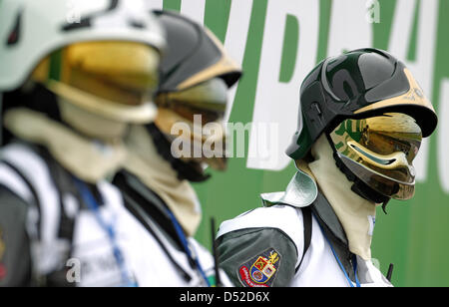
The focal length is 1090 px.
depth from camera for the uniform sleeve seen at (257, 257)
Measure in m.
Depth: 2.347 meters.
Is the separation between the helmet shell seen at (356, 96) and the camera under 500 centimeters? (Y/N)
Y.
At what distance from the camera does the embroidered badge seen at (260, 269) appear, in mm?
Maybe 2331 millimeters.
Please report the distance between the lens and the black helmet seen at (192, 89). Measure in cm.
About 200.5 centimeters.
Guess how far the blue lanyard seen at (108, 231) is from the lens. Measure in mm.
Its depth is about 1784 millimeters.
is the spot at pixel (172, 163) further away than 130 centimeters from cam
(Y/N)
Y.
